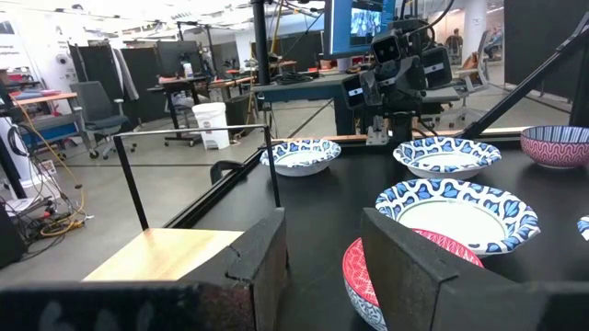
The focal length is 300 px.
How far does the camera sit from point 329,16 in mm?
923

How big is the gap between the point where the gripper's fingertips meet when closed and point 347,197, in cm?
43.4

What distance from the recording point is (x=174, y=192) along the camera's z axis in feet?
10.385

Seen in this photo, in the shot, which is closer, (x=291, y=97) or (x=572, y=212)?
(x=572, y=212)

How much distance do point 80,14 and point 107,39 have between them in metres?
0.496

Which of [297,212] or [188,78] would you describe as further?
[188,78]

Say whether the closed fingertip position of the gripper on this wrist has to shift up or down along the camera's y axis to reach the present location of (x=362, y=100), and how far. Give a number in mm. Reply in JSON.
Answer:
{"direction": "up", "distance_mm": 151}

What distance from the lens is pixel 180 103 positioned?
197.48 inches

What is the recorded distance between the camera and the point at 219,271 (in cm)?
6.1

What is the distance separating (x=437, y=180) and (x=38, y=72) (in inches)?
252.11

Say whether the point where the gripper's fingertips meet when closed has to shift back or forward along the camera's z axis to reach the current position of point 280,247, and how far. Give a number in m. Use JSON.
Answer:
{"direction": "back", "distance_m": 0.022}

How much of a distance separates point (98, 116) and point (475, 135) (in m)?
5.488

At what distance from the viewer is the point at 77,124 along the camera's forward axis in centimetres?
468.2

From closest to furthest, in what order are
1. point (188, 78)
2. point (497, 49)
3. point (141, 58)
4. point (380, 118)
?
1. point (380, 118)
2. point (497, 49)
3. point (188, 78)
4. point (141, 58)

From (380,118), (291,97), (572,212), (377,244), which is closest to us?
(377,244)

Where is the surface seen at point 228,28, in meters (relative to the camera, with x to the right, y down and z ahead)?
(-1.208, -2.467, 5.239)

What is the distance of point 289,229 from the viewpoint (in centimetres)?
45.9

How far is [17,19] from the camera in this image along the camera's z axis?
14.965ft

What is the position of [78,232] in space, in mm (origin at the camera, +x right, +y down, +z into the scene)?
(-1871, 548, 2524)

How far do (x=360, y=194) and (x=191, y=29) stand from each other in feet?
18.402

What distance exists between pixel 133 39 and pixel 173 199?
398.6 centimetres

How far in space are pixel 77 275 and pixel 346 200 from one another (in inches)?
84.80

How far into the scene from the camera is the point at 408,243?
0.076 meters

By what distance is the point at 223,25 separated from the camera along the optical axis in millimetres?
5133

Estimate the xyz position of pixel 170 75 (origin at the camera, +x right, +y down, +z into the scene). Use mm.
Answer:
(-1929, -1414, 4525)

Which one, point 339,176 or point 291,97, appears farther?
point 291,97

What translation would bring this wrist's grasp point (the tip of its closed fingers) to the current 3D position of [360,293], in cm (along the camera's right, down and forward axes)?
(4.2, 8.5, 13.5)
